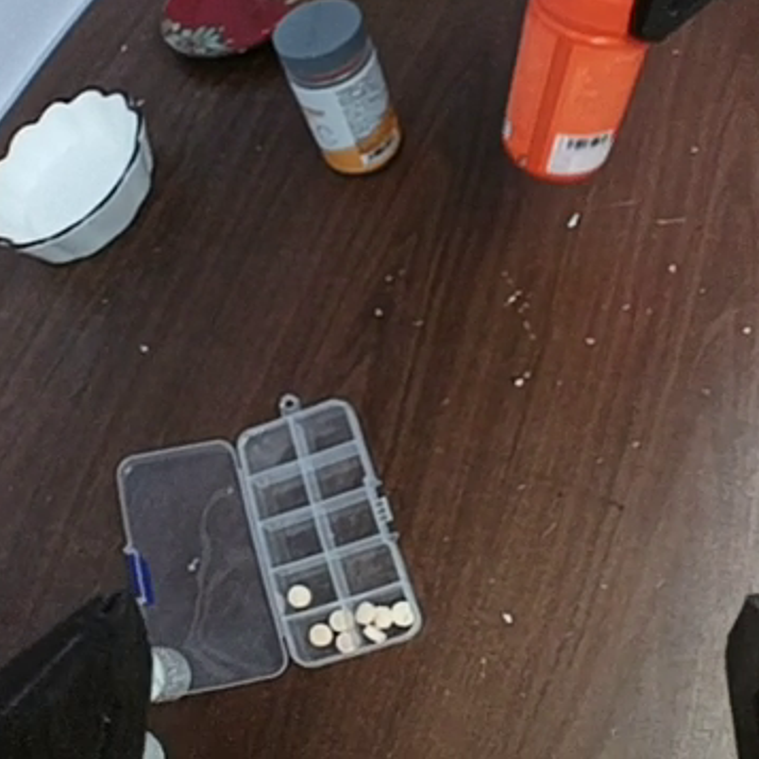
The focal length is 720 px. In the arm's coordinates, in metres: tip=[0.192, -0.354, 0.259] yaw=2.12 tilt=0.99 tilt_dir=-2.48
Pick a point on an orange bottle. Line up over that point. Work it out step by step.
Orange bottle: pixel (577, 71)
Spot straight below the gripper: (531, 664)
Error right in the picture ≈ 0.041 m
Error up in the picture ≈ 0.218 m
Picture right, in the arm's axes = (cos(yaw), sin(yaw)) = (cos(2.12), sin(2.12)) = (-0.522, 0.853)
Picture up, in the arm's axes = (-sin(yaw), cos(yaw)) = (-0.853, -0.522)
Move = error right · picture right + error up · picture up = 0.041 · (-0.522, 0.853) + 0.218 · (-0.853, -0.522) = (-0.207, -0.079) m
New position = tip + move = (0.192, -0.354) + (-0.207, -0.079) = (-0.015, -0.433) m
Distance to move = √((-0.207)² + (-0.079)²) = 0.222 m
Lined up before the move (within 0.02 m)? 0.222 ≥ 0.02, so no
